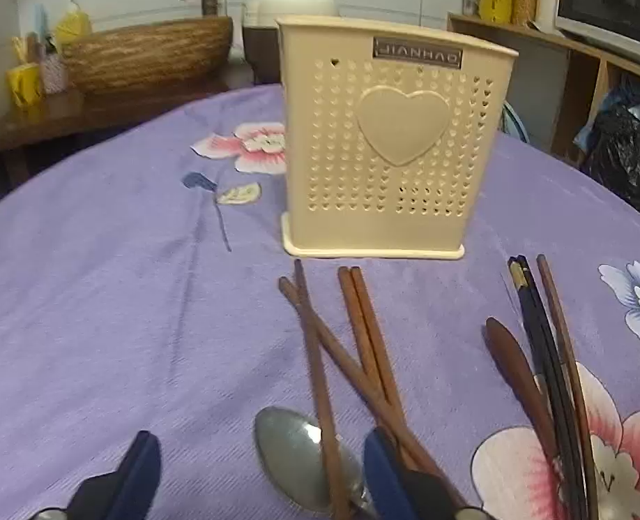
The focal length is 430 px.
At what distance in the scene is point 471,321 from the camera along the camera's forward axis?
250 millimetres

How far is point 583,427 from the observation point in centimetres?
17.7

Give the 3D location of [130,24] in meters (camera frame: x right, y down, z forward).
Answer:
(-0.494, -0.686, 0.983)

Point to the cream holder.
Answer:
(390, 138)

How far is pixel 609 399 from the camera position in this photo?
20.4cm

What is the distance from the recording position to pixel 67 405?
0.17 meters

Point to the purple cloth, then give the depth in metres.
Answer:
[95,346], 0.207 metres

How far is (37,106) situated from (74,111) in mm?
215

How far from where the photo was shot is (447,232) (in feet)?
0.97

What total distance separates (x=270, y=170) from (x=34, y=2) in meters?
1.07

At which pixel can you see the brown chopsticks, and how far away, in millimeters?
(363, 339), 225 millimeters

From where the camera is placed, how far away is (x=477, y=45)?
8.37 inches

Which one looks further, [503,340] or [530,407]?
[503,340]

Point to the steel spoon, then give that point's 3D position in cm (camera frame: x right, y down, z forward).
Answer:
(307,465), at (-0.3, 8.2, 15.9)

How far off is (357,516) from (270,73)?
30.60 inches

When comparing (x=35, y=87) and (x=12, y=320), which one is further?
(x=35, y=87)

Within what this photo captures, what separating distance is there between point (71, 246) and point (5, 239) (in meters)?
0.08

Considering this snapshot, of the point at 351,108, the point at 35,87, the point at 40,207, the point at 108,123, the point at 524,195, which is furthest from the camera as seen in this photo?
the point at 35,87

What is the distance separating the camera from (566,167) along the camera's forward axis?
0.53 meters

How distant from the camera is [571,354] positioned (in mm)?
222

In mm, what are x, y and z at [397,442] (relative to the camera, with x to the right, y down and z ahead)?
(36, 79, 176)
